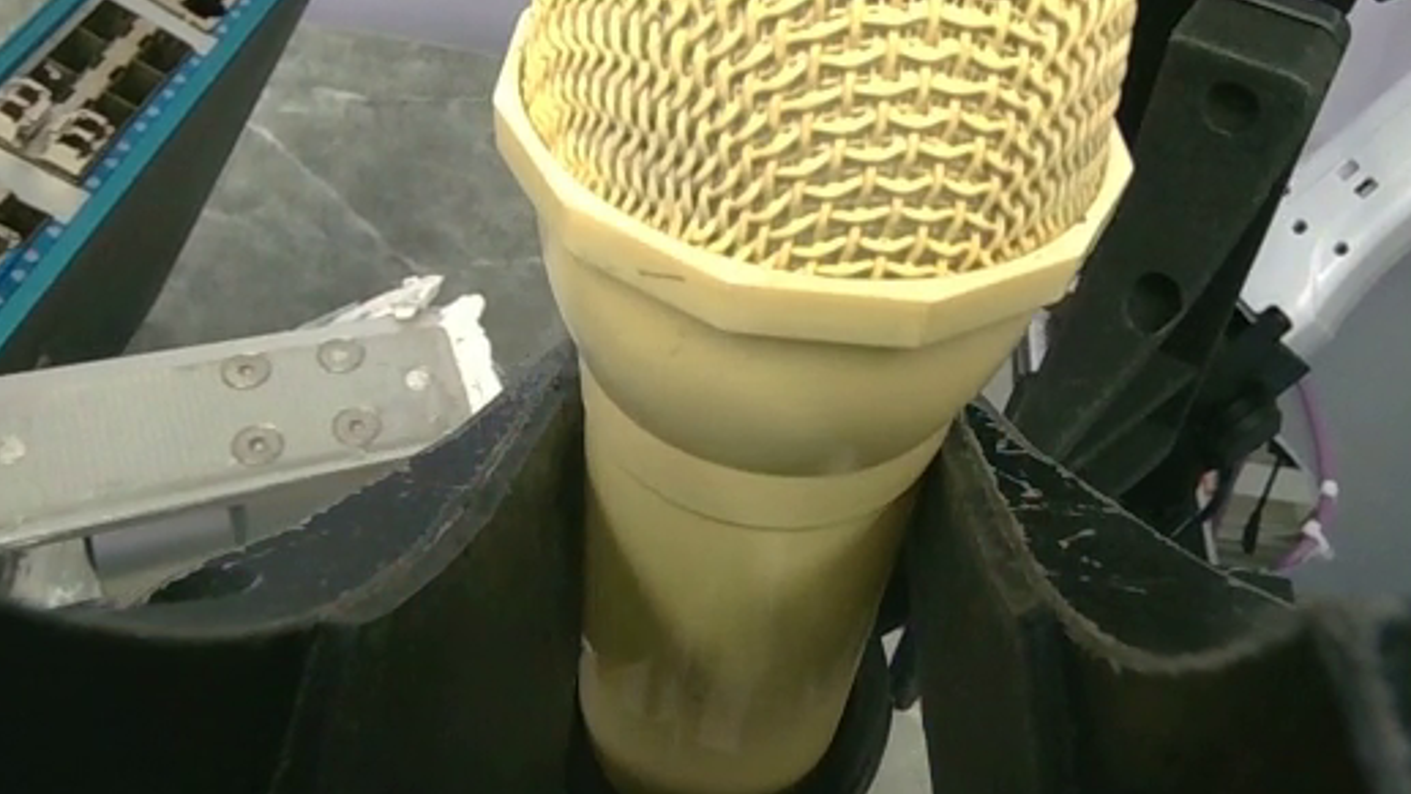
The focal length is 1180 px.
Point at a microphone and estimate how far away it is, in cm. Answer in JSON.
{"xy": [817, 64], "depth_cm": 7.2}
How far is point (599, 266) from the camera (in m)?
0.080
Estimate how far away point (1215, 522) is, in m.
0.570
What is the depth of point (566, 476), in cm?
12.1
